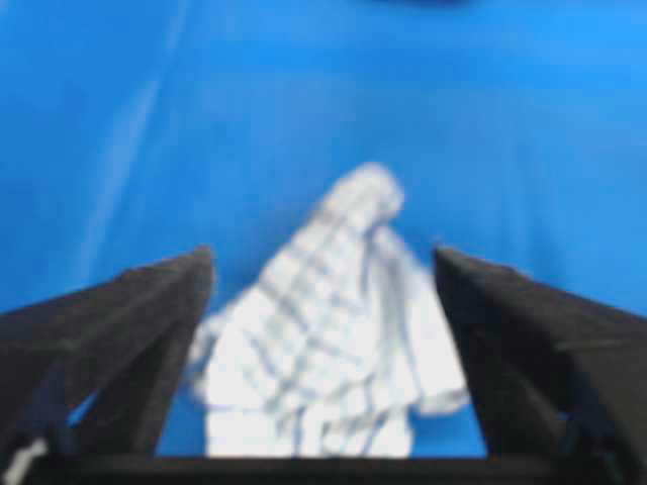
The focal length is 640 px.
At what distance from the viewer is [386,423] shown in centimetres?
33.3

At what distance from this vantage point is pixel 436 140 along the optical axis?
468mm

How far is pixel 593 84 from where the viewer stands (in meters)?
0.51

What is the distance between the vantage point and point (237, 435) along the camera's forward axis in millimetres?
298

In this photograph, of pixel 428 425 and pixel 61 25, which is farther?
pixel 61 25

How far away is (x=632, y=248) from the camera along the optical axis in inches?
16.16

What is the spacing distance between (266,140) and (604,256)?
24.2 cm

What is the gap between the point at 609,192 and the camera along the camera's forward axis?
0.44 meters

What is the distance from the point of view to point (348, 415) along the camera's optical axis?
1.099ft

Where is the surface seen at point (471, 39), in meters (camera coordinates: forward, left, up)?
(0.540, -0.134, 0.167)

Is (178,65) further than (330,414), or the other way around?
(178,65)

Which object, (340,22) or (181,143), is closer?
(181,143)

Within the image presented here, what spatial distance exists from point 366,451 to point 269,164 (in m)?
0.21

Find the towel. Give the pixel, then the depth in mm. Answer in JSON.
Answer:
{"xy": [324, 353], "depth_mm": 343}

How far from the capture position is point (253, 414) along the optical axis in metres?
0.31

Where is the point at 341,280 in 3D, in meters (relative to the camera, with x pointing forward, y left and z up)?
(0.360, -0.016, -0.024)

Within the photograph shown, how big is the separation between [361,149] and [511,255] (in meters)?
0.13

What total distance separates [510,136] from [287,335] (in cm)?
24.2
